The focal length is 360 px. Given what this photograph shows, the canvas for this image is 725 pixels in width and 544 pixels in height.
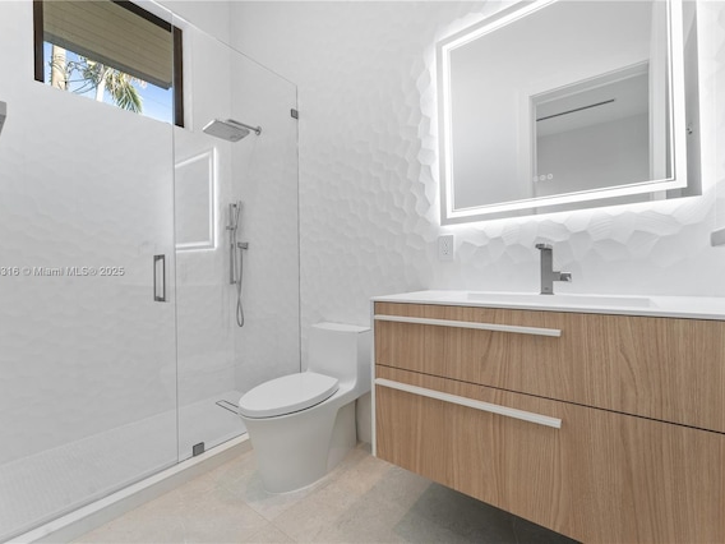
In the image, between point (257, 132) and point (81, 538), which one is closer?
point (81, 538)

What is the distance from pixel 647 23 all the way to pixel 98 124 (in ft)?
8.42

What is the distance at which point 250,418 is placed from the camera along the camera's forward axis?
149 cm

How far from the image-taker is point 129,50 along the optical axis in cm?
224

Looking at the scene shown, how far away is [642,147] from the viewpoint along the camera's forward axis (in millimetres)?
1240

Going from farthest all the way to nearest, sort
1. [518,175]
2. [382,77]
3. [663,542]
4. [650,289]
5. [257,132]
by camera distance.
[257,132] → [382,77] → [518,175] → [650,289] → [663,542]

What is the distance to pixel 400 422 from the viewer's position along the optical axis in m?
1.32

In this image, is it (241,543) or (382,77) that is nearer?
(241,543)

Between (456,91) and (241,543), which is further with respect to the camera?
(456,91)

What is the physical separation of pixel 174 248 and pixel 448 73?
1.71 meters

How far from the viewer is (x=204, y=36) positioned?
88.7 inches

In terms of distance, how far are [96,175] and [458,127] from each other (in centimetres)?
194

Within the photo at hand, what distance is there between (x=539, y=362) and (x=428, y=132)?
1.19 metres

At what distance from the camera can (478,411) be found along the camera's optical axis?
1119mm

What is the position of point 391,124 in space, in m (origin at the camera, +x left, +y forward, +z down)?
(-0.15, 1.85, -0.76)

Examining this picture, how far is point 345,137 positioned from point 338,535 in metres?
1.87

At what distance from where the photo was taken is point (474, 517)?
140 cm

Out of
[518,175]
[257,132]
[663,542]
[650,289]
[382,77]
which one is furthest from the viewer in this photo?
[257,132]

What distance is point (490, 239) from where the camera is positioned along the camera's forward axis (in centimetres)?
156

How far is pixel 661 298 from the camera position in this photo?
3.80 ft

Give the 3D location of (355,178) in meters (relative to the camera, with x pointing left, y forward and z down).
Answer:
(0.04, 2.00, -0.52)

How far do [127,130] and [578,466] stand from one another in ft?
8.59

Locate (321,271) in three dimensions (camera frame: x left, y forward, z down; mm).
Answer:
(248, 2181, -4)
